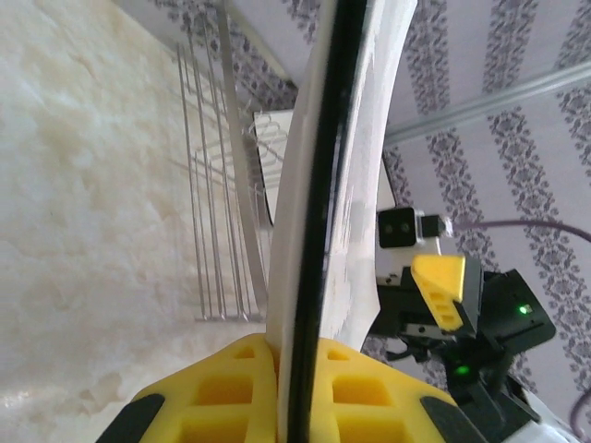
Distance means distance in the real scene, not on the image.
point-to-point distance pixel x=278, y=15–pixel x=414, y=173 - 511 mm
nearer to lens (pixel x=163, y=40 / pixel x=244, y=101) - Pixel x=163, y=40
pixel x=475, y=243 depth estimate - 786 mm
pixel x=414, y=173 depth estimate - 863 mm
estimated depth of pixel x=397, y=136 - 880 mm
camera depth of pixel x=278, y=15 - 494 mm
